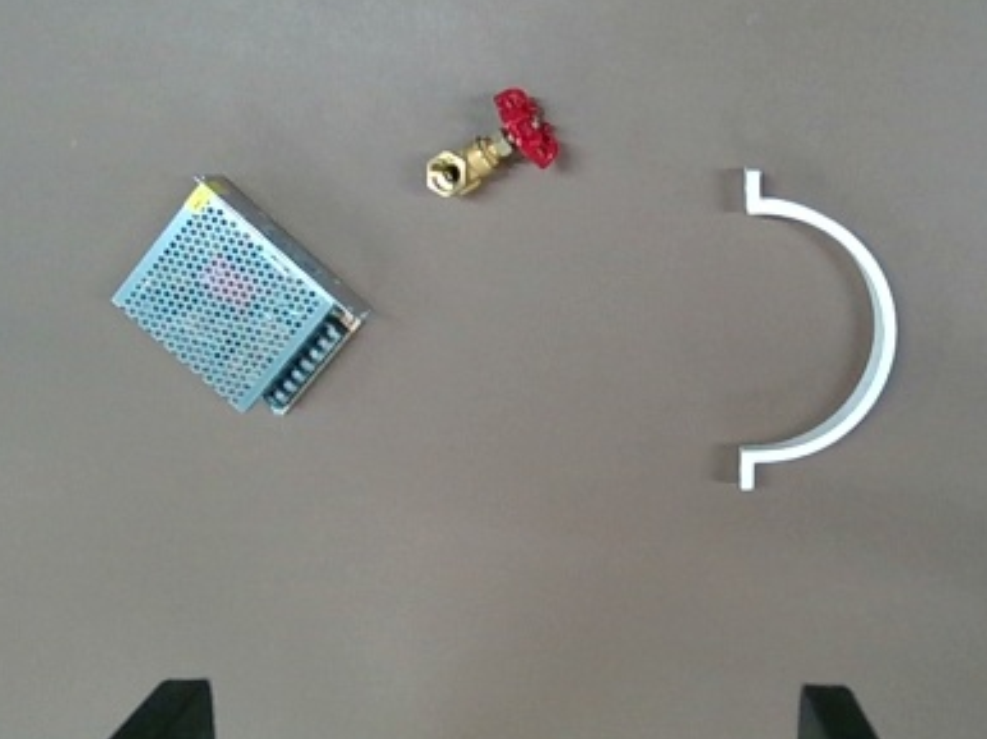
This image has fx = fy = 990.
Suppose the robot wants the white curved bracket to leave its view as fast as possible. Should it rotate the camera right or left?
left

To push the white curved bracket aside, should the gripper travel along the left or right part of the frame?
right

